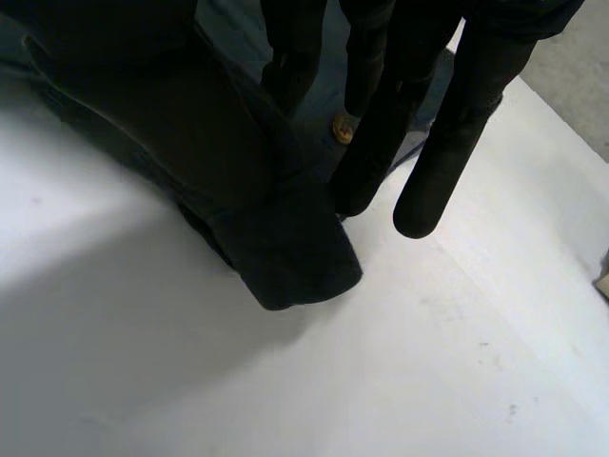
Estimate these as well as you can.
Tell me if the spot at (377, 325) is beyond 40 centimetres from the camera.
No
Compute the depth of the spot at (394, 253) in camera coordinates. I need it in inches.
8.5 inches
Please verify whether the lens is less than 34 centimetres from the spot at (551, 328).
Yes
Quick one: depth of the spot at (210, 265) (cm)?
15.5 centimetres
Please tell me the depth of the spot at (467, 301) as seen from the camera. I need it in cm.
22.6 centimetres
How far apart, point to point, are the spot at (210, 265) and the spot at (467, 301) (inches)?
6.2 inches
